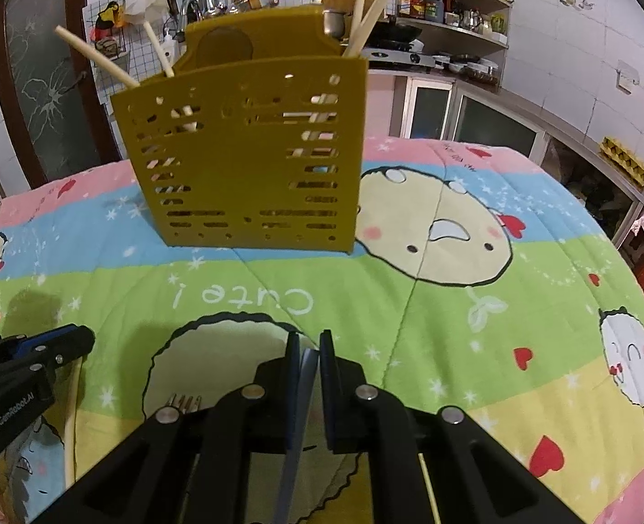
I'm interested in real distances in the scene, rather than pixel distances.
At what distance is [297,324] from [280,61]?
0.461ft

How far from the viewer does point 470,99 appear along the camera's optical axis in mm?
1080

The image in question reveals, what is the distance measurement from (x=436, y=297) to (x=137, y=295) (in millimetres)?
200

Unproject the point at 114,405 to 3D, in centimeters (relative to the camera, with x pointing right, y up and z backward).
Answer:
(-11.5, -8.1, -10.9)

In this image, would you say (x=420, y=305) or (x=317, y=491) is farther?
(x=420, y=305)

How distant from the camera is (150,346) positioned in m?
0.137

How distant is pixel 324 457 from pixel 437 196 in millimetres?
223

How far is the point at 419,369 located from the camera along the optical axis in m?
0.135

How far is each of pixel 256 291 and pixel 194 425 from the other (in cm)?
11.0

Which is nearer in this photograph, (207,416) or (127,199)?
(207,416)

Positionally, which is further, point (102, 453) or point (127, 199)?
point (127, 199)

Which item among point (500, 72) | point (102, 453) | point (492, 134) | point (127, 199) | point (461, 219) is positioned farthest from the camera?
point (500, 72)

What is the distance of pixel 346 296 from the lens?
0.171 meters

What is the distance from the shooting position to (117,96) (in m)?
0.112

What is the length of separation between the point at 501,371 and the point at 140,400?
201 mm

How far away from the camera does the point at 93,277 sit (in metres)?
0.172

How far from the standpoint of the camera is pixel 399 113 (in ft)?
3.838

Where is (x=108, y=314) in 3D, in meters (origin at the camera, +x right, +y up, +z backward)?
(-0.148, -0.037, -0.151)

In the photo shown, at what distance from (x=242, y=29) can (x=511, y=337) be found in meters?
0.276

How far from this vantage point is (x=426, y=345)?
0.475 feet

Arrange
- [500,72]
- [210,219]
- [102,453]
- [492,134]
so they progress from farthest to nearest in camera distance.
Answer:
[500,72], [492,134], [210,219], [102,453]

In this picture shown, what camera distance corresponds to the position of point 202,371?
131 millimetres

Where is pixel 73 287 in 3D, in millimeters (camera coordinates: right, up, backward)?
(-206, -20, -164)
